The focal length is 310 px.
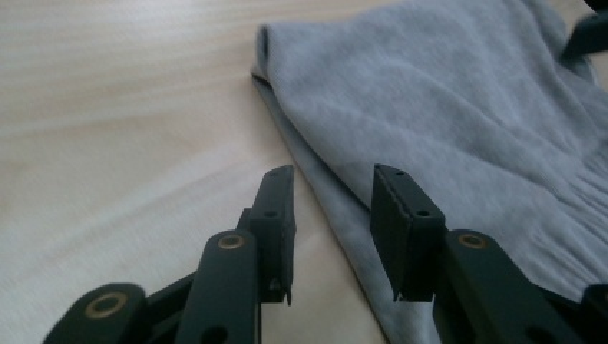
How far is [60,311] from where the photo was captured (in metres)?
0.09

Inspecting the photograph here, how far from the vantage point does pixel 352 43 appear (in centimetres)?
13.5

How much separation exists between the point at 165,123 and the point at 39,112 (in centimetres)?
4.1

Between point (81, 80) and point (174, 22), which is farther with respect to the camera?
point (174, 22)

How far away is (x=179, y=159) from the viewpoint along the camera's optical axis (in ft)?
0.39

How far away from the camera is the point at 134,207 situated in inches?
4.17

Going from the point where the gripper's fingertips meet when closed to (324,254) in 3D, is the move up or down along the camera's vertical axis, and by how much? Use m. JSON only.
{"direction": "down", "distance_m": 0.024}

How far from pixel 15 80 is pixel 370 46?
0.457 feet

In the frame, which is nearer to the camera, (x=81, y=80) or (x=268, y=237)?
(x=268, y=237)

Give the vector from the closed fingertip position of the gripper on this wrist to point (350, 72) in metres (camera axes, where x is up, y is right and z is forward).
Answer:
(0.048, 0.009, 0.013)

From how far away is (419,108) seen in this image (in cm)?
13.4

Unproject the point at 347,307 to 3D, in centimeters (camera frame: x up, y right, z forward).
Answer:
(-5.1, 1.6, 11.6)

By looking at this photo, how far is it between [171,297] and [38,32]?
0.13 metres

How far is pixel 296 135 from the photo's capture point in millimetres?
137

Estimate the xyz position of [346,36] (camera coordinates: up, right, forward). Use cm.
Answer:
(5.8, 1.8, 13.3)

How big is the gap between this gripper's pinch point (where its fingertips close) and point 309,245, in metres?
0.02

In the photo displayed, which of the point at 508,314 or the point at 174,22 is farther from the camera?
the point at 174,22

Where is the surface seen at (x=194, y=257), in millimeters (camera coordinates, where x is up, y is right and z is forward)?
(-29, -37, 106)

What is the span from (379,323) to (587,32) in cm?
19.8

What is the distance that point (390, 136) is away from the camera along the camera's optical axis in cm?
11.5

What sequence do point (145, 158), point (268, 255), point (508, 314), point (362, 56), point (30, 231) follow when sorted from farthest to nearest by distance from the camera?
point (362, 56) > point (145, 158) > point (30, 231) > point (268, 255) > point (508, 314)

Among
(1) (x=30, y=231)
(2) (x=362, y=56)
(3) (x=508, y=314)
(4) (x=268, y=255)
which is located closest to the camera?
(3) (x=508, y=314)

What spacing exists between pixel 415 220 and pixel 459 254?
0.01 metres

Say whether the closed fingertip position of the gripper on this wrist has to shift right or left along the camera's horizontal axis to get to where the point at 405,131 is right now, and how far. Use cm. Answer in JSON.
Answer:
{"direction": "right", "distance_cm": 3.0}

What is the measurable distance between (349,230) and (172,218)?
62mm

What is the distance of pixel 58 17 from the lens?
0.13m

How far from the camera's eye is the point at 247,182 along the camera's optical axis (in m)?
0.12
